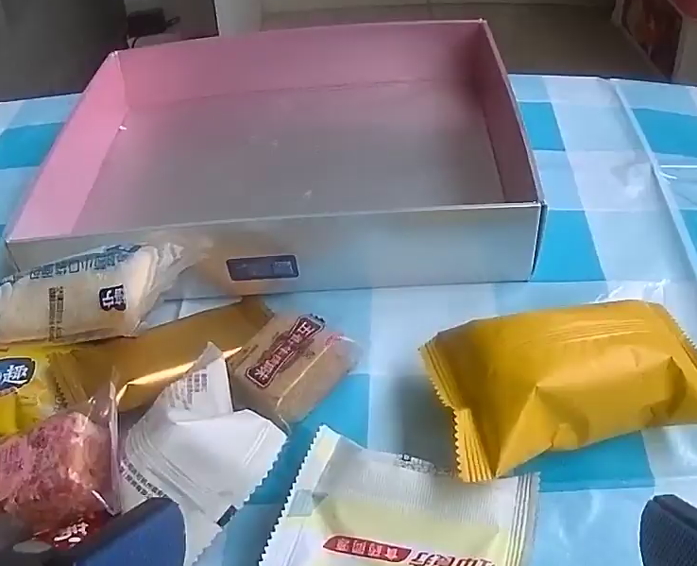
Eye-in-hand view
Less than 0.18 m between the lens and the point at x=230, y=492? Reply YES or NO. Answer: NO
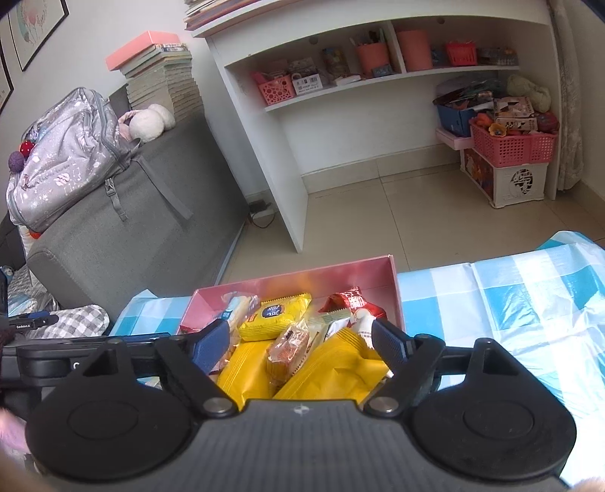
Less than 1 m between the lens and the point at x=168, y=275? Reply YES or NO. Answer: YES
